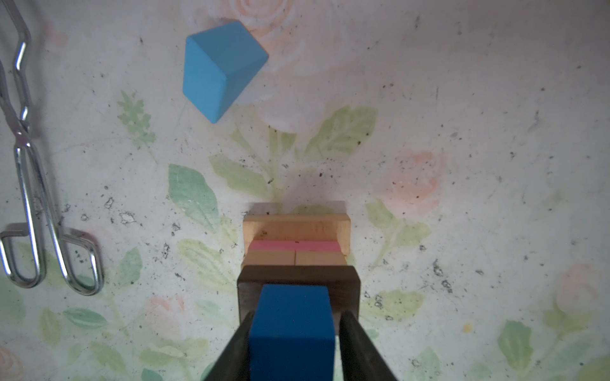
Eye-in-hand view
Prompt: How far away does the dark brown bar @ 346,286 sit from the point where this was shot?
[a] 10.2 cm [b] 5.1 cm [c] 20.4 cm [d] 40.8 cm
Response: [a]

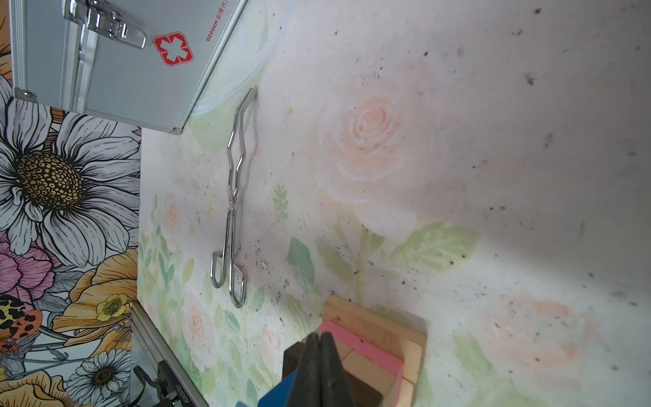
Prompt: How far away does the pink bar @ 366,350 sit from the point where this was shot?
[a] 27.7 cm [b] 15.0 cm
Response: [b]

